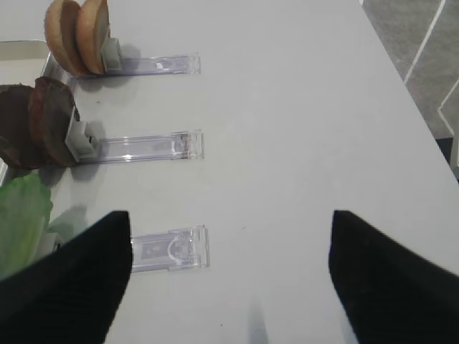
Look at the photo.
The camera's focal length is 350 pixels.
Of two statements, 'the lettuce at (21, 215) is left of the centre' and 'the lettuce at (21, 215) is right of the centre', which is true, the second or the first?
The first.
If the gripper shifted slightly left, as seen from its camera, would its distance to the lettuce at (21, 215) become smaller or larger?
Smaller.
